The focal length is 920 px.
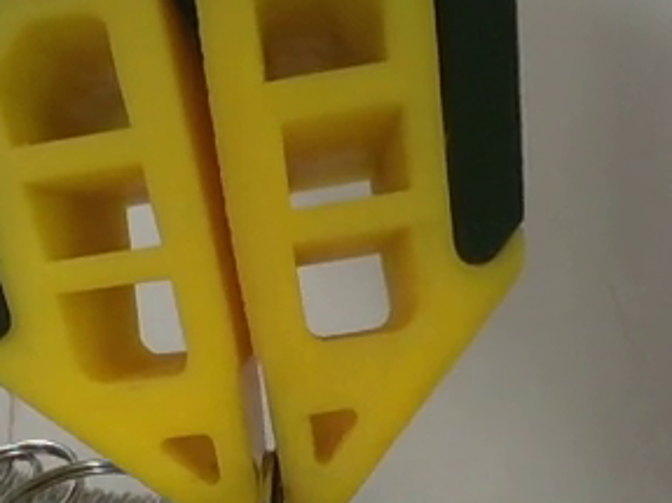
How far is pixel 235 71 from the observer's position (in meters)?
0.078

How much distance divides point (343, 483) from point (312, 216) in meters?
0.028

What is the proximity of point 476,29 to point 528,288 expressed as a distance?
0.227 metres

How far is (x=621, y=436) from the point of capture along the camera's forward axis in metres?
0.288

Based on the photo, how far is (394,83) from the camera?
0.262ft

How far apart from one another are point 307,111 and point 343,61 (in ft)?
0.040

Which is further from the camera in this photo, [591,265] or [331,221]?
[591,265]

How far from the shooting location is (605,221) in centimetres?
31.1

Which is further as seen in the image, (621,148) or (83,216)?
(621,148)

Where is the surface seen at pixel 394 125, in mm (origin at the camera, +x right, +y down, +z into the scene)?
(5, -11, 83)

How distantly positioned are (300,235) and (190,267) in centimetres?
1.0

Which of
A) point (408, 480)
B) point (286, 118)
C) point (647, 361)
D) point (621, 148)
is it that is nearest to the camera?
point (286, 118)

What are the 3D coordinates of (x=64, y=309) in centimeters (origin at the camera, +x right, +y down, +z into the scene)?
(-2.5, 0.5, 8.4)

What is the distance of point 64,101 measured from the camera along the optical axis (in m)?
0.087

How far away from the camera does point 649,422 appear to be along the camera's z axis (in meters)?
0.291

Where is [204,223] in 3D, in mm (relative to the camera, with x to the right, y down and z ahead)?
(-12, -3, 82)

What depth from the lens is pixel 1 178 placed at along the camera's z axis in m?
0.080

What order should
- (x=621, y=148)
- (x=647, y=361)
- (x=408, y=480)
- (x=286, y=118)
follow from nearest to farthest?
(x=286, y=118)
(x=408, y=480)
(x=647, y=361)
(x=621, y=148)

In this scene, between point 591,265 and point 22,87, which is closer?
point 22,87

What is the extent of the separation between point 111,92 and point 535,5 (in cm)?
27.2

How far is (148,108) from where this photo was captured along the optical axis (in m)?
0.079

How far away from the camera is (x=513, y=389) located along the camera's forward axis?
28.8 cm

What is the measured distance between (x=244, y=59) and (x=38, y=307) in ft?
0.097
